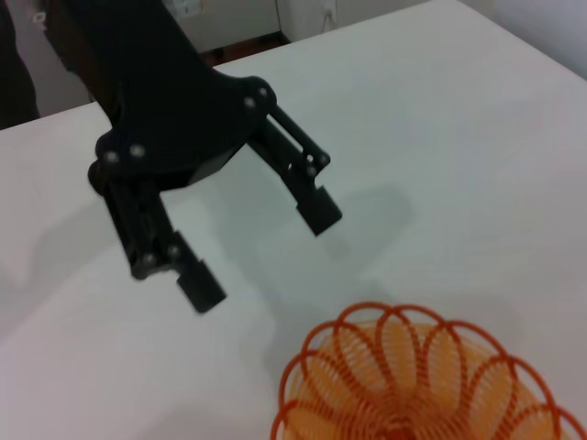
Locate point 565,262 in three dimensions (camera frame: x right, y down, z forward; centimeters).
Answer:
(19.0, 2.9, 40.1)

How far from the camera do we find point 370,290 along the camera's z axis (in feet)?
1.322

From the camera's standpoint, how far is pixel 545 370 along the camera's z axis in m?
0.345

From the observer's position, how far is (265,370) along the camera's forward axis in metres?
0.366

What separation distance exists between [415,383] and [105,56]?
0.752ft

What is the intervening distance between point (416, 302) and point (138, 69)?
0.266 meters

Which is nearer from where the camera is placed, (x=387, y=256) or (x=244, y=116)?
(x=244, y=116)

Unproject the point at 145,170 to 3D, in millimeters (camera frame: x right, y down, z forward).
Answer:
(-53, -17, 191)

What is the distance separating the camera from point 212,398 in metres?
0.356

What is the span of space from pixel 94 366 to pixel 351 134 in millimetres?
307

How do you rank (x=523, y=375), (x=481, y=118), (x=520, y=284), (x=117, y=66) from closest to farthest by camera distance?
(x=117, y=66)
(x=523, y=375)
(x=520, y=284)
(x=481, y=118)

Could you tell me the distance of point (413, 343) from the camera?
0.311m

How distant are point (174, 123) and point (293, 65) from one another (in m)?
0.473

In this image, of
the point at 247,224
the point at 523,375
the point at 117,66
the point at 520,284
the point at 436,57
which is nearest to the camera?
the point at 117,66

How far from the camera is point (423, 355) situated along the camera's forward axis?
1.012 feet

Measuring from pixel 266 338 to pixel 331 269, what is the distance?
0.075 m

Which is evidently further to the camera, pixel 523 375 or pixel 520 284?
pixel 520 284

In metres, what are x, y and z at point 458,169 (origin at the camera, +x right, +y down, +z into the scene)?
(0.138, -0.046, 0.485)

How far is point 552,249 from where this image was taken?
41.1 centimetres

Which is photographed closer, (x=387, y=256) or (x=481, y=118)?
(x=387, y=256)

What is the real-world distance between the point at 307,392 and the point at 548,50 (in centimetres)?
50.7

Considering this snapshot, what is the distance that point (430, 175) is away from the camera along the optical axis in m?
0.483

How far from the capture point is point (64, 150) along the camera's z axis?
0.574 metres
